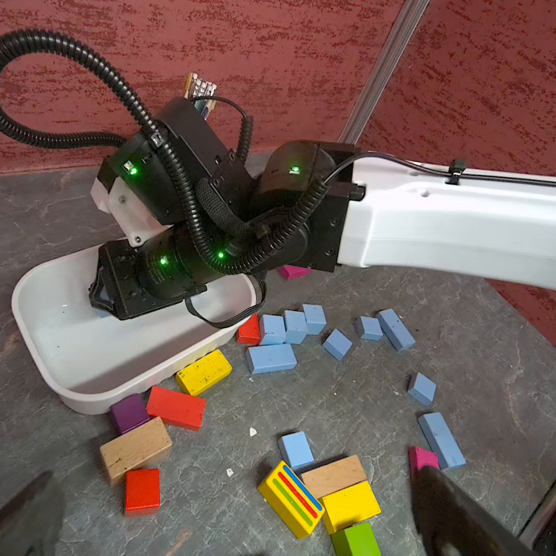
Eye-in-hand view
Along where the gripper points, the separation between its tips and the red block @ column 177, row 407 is 22 cm.
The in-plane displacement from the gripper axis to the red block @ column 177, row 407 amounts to 6 cm to the left and 19 cm down.
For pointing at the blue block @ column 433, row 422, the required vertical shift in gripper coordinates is down.
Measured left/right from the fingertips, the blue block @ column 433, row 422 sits 25 cm to the right.
